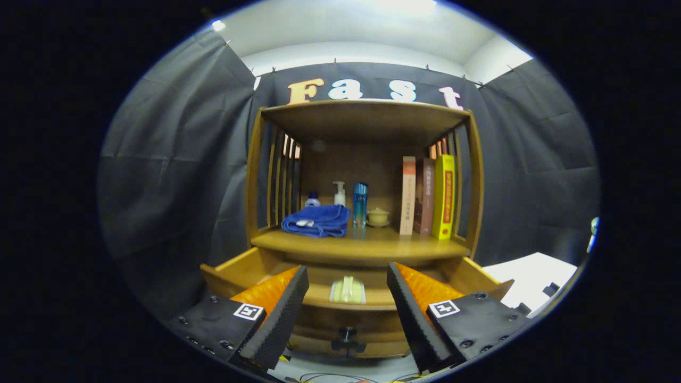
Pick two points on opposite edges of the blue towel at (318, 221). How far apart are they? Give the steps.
Physical span ≈ 20.1 cm
Edge pixels: (281, 223), (347, 220)
Span in pixels = √((347 - 281)² + (223 - 220)²) = 66 px
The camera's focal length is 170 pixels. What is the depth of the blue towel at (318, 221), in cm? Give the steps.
Depth = focal length · physical span / span in pixels = 170 · 20.1 / 66 = 51.8 cm
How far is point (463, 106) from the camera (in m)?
1.013
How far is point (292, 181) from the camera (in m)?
0.659
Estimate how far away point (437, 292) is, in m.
0.084
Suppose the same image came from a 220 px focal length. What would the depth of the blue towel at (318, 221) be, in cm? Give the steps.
Depth = focal length · physical span / span in pixels = 220 · 20.1 / 66 = 67.0 cm
